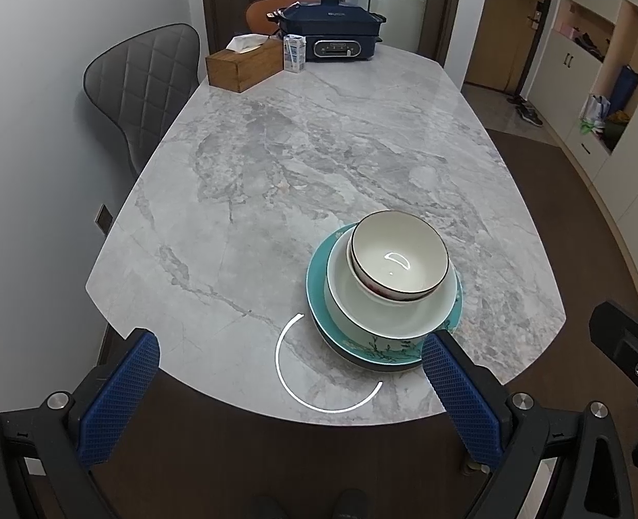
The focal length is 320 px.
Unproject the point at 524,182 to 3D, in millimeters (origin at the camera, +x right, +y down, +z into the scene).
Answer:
(1482, -518, 1900)

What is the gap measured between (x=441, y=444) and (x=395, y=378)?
0.930 meters

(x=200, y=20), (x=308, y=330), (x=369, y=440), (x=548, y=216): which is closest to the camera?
(x=308, y=330)

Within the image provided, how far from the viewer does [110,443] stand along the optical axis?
0.068 m

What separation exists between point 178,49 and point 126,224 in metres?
0.789

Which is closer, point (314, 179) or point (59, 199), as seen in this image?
point (314, 179)

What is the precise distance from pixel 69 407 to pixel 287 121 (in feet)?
2.326

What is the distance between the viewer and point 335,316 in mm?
360

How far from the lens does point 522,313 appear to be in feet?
1.448

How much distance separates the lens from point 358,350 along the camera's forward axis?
1.172 ft

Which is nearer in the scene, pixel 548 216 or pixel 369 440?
pixel 369 440

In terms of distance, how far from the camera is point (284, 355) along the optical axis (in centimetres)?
39.0

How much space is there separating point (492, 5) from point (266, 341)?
3.469 m

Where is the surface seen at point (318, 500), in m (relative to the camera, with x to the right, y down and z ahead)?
(0.021, 0.840, 0.883)

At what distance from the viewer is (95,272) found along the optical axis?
1.387 ft

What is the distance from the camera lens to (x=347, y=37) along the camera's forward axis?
0.819 meters

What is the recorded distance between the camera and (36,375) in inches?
25.20

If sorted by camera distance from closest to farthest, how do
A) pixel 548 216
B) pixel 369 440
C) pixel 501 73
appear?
pixel 369 440, pixel 548 216, pixel 501 73

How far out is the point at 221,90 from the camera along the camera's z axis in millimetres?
744

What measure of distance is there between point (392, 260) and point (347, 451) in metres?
0.937

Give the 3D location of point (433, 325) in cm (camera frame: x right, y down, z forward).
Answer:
(12.9, 7.4, 33.6)

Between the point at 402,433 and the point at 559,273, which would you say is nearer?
the point at 402,433

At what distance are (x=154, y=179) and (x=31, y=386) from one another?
0.769m
